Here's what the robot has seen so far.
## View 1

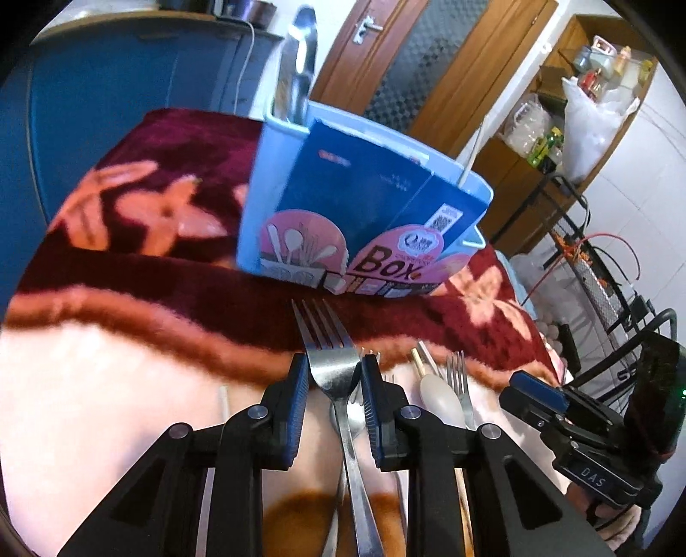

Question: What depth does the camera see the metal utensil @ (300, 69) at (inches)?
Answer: 4.4

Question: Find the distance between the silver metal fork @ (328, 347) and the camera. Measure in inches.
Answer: 5.2

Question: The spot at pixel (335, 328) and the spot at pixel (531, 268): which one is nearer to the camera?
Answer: spot at pixel (335, 328)

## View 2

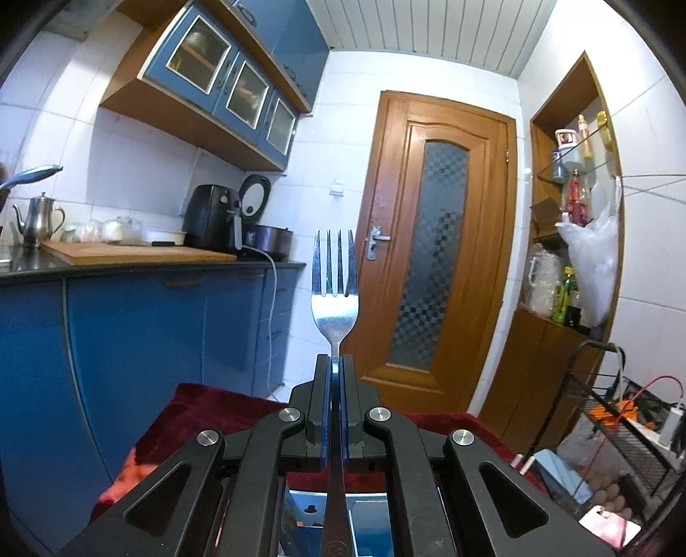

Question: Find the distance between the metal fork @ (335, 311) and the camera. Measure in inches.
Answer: 5.3

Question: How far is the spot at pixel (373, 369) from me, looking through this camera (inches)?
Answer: 57.3

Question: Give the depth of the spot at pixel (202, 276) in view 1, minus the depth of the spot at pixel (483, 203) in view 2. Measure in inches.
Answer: -42.5

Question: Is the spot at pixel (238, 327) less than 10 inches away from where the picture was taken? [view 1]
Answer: yep

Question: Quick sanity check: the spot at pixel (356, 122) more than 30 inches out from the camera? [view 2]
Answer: yep

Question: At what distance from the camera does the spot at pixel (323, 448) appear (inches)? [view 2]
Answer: 2.8

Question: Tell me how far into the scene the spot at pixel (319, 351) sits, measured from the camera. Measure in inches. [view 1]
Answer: 5.0

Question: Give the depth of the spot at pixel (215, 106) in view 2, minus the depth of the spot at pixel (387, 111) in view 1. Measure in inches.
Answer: -14.6

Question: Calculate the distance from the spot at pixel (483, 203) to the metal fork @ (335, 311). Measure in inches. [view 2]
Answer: 57.1

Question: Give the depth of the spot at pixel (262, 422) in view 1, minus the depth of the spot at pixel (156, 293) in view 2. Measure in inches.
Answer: -19.0

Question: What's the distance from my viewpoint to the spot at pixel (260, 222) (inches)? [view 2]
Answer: 60.7

